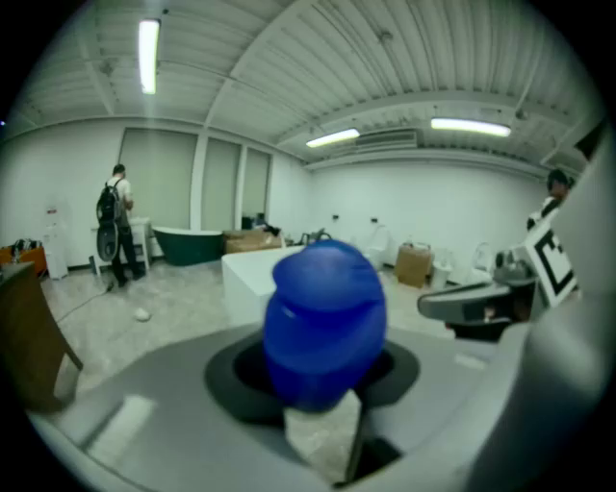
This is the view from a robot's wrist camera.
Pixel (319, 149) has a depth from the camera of 3.61 m.
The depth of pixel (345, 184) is 3.81 m.
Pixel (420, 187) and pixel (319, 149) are 2.77 m apart.
